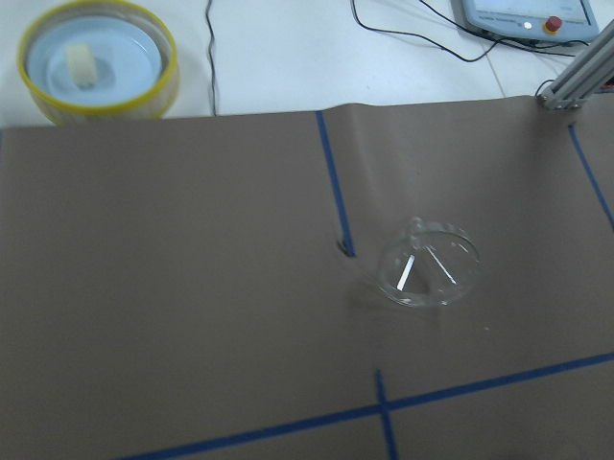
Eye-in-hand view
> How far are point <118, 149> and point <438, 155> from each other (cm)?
Roughly 41.9 cm.
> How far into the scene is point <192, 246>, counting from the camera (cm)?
About 50.5 cm.
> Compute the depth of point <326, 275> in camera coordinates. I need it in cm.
About 52.4 cm from the camera.
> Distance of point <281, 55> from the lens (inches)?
30.1 in, roughly.
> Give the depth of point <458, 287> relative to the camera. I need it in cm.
I'd say 55.2 cm.
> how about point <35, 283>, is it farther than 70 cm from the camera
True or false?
false
